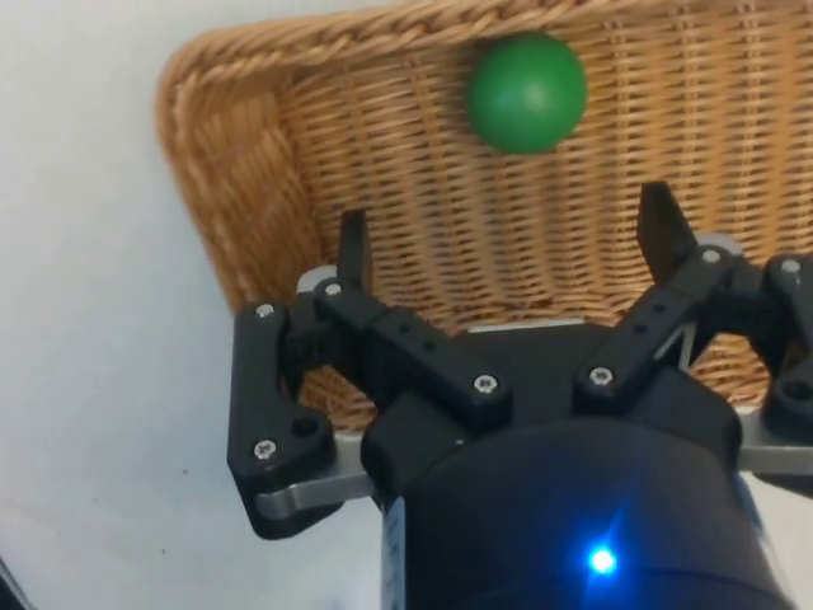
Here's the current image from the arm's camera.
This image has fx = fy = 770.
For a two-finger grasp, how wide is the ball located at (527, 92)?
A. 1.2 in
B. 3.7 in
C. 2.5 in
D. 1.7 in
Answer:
D. 1.7 in
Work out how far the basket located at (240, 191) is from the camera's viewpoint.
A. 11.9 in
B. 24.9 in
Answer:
A. 11.9 in
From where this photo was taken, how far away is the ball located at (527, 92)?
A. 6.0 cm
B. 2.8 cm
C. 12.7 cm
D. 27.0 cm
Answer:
D. 27.0 cm
